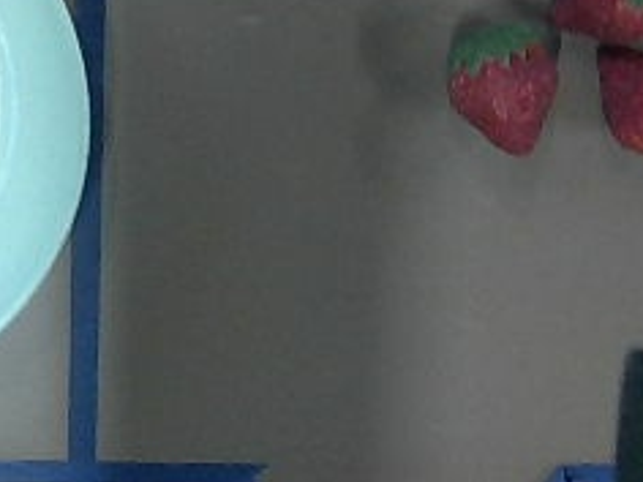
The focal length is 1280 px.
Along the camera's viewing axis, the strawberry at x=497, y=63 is 37.6 cm out.
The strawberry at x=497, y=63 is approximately 3.1 cm in width.
